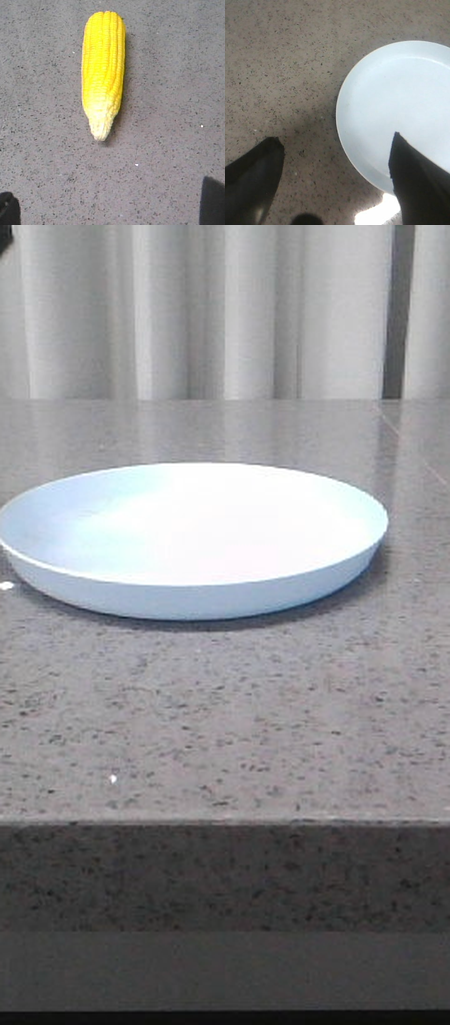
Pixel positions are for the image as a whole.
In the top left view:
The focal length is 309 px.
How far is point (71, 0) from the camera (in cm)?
48.1
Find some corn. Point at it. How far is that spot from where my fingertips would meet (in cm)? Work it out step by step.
Where the fingertips would meet: at (113, 211), depth ≈ 11.7 cm
Corn: at (103, 69), depth ≈ 33.0 cm
Ahead = object depth − fingertip depth = 33.0 − 11.7 = 21.3 cm
Right of the fingertips ≈ -0.5 cm
Down from the fingertips ≈ -9.4 cm
Straight-line distance = √(ahead² + right² + down²) = √(21.3² + (-0.5)² + (-9.4)²) = 23.3 cm
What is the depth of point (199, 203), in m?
0.289
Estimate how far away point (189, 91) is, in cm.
36.9
